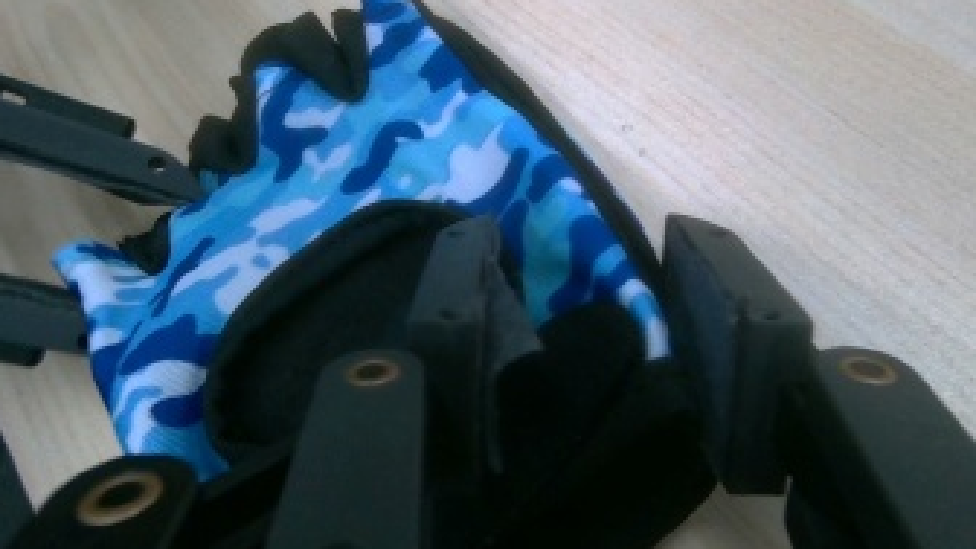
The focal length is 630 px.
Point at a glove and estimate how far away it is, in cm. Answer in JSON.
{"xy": [379, 143], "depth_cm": 12.6}
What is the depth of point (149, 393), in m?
0.087
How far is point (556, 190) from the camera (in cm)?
9.5
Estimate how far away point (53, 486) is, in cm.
13.7
